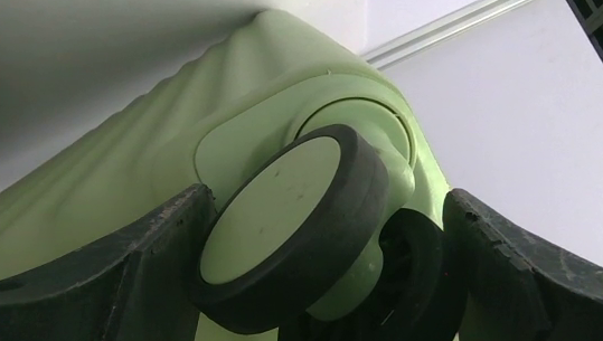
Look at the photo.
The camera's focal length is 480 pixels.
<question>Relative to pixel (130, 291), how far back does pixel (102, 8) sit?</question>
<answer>31.0 cm.</answer>
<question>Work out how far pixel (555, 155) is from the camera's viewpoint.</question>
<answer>76.7 cm.</answer>
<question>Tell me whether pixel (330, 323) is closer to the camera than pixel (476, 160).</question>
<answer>Yes.</answer>
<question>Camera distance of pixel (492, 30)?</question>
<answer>80.1 cm.</answer>
